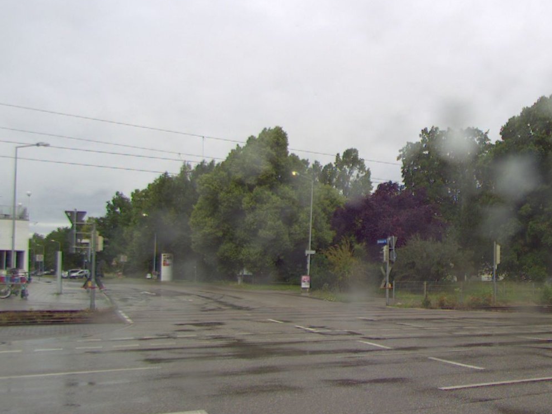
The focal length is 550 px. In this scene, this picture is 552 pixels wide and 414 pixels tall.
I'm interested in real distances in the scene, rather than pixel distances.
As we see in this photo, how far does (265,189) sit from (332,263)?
15400 mm

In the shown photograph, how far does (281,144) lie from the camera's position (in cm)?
6007

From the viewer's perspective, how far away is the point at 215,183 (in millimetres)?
56176

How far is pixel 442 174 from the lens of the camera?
69.2 m

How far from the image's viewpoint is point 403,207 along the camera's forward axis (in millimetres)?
44637

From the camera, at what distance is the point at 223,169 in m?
56.6

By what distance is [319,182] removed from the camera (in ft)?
240

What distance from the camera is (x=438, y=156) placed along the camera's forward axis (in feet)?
221

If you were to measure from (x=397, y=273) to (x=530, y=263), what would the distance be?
13593 millimetres

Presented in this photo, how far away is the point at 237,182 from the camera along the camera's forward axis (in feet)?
188

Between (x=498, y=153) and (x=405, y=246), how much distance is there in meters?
14.1

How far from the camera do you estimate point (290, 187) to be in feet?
187

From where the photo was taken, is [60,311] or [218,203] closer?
[60,311]

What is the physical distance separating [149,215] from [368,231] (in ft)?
119

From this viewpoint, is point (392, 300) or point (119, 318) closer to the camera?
point (119, 318)

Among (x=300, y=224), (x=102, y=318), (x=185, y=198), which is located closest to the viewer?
(x=102, y=318)

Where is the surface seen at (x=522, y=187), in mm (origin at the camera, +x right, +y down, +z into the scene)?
(20716, -1781, 44139)

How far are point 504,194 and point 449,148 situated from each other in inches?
865

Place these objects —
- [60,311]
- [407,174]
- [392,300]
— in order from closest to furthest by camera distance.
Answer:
[60,311] < [392,300] < [407,174]

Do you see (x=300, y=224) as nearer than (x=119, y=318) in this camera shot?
No

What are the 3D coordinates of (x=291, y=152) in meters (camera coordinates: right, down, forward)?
(1.87, -5.69, 61.57)

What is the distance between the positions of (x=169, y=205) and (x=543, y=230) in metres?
47.2

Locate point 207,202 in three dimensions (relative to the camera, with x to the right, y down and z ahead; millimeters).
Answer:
(-6684, -321, 57889)
